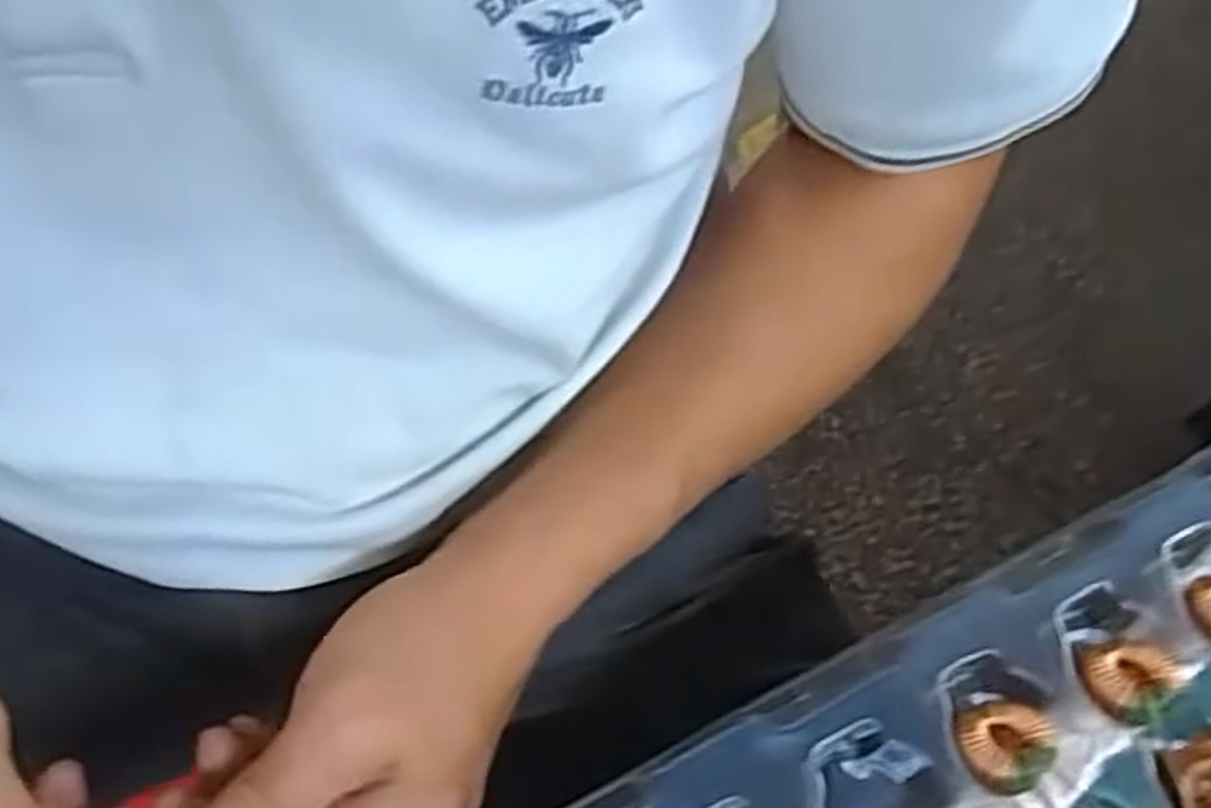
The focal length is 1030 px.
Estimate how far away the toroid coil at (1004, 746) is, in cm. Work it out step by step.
Endpoints: (953, 741), (1056, 741)
Actual size ≈ 2.4 cm
Size in pixels = 1056 − 953 = 103 px
Distance = focal length × actual size / size in pixels = 1030 × 2.4 / 103 = 24.0 cm
